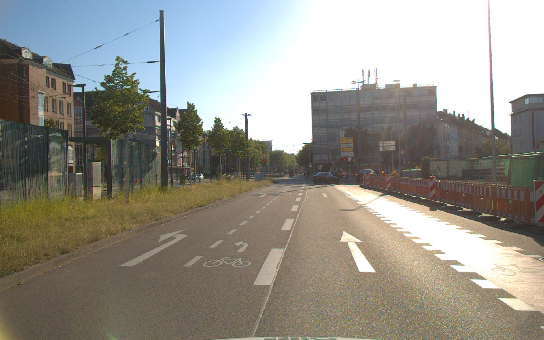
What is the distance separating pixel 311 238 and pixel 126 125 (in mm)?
10239

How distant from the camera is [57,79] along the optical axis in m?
71.3

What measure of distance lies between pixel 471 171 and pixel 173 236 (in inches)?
1666

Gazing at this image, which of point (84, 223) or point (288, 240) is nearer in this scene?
point (288, 240)

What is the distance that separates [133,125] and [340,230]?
32.9ft

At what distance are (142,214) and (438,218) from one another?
31.5 feet

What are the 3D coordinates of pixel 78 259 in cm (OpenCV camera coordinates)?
(-356, 157, 819)

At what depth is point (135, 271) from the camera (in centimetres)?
716

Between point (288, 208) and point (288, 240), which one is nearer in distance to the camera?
point (288, 240)

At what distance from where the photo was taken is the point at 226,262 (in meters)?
7.85

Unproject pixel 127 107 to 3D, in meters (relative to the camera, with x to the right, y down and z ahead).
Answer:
(-5.99, -2.29, 18.43)

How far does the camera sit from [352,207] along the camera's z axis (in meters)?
19.6

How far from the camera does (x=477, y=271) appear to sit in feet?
23.5

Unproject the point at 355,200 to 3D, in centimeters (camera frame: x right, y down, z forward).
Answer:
(418, 168, 2431)

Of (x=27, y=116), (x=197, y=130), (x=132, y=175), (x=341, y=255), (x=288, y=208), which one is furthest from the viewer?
(x=27, y=116)

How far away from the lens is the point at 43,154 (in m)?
15.2

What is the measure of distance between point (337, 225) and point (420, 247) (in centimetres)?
405

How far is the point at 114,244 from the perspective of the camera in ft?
32.5

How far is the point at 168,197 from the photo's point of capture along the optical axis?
21516 mm

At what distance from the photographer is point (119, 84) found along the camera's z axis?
62.0 ft

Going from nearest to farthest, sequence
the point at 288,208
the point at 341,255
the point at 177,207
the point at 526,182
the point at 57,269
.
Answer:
the point at 57,269, the point at 341,255, the point at 526,182, the point at 177,207, the point at 288,208

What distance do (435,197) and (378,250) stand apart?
1436 centimetres

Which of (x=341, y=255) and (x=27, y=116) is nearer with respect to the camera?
(x=341, y=255)
